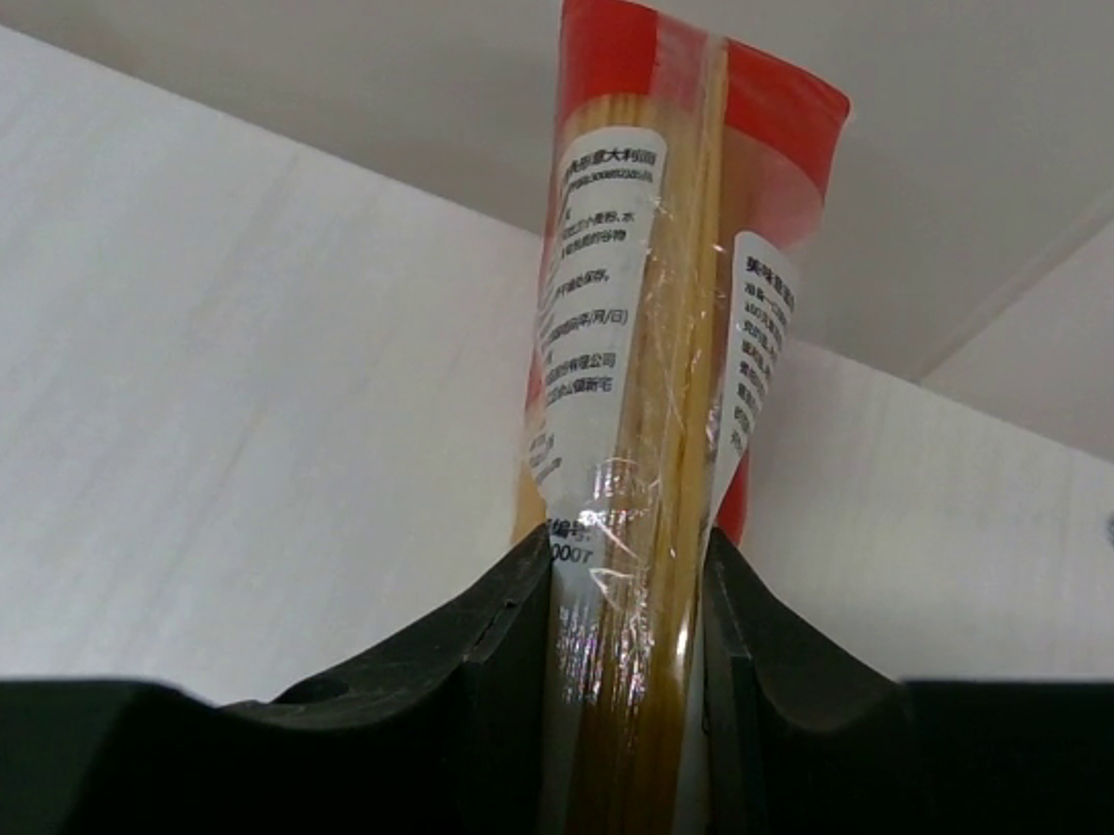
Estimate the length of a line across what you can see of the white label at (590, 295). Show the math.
True size ≈ 7.3 cm
Opposite edges: (552, 531), (617, 128)
Size in pixels = √((617 - 552)² + (531 - 128)²) = 408 px
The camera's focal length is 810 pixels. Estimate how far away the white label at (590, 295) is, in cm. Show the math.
Distance = focal length × true size / size in pixels = 810 × 7.3 / 408 = 14.5 cm
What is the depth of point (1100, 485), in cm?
22.8
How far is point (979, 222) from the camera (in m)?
0.381
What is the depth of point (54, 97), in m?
0.197
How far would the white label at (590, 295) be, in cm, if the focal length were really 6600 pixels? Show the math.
Distance = focal length × true size / size in pixels = 6600 × 7.3 / 408 = 118.1 cm
